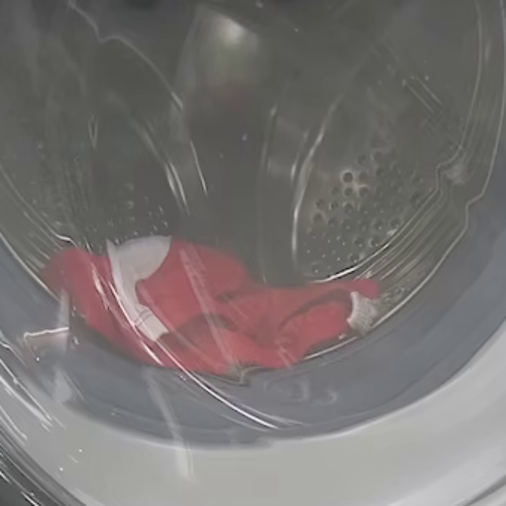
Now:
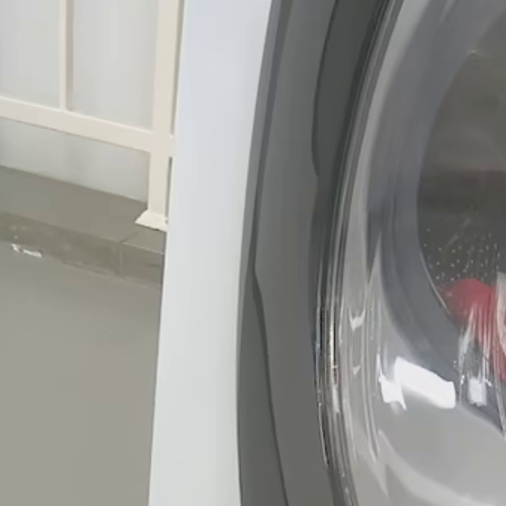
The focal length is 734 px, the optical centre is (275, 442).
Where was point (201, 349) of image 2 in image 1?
out of view
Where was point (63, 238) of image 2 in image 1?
out of view
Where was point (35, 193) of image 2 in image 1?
out of view
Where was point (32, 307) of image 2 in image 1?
out of view
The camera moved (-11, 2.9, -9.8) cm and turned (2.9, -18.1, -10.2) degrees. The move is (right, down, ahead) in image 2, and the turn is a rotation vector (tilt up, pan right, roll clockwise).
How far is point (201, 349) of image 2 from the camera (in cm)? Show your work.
Same point in image 1: out of view, so can't triangulate
Estimated depth ≈ 54.1 cm
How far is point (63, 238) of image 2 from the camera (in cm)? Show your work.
Same point in image 1: out of view, so can't triangulate
Estimated depth ≈ 126.6 cm
